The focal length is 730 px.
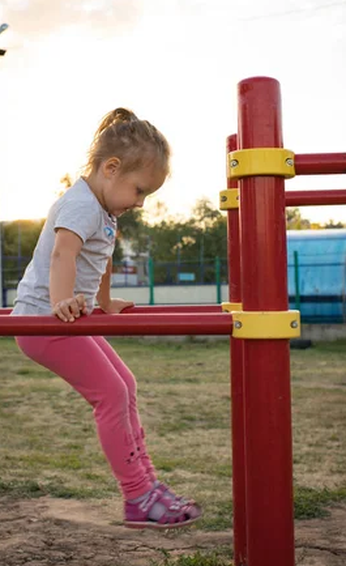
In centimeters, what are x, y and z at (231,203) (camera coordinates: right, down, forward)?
(17, -23, 210)

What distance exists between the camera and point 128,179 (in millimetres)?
1928

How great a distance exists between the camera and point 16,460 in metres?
3.74

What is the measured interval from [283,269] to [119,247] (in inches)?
1447

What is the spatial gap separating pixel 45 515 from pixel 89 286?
1179 millimetres

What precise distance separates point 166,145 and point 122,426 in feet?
2.47

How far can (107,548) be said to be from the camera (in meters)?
2.46

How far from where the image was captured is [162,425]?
465 cm

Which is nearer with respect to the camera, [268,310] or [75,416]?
[268,310]

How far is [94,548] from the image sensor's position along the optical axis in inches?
96.6

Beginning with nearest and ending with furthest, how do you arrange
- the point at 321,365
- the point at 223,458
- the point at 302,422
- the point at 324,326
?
1. the point at 223,458
2. the point at 302,422
3. the point at 321,365
4. the point at 324,326

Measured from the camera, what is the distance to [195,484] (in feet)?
10.8

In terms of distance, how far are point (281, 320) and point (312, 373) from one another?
6.08 meters

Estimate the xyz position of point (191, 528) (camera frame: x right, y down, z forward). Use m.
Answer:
(0.07, 0.90, 2.71)

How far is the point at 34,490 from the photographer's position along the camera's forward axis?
3.14 metres

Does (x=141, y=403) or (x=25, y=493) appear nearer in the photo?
(x=25, y=493)

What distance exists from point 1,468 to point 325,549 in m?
1.74

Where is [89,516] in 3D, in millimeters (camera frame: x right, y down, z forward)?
(-319, 892, 2815)

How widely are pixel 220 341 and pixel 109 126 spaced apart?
920 cm

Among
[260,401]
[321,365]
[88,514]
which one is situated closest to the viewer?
[260,401]

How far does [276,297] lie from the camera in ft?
4.44

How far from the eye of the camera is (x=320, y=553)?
241 cm

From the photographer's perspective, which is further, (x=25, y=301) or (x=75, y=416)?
(x=75, y=416)
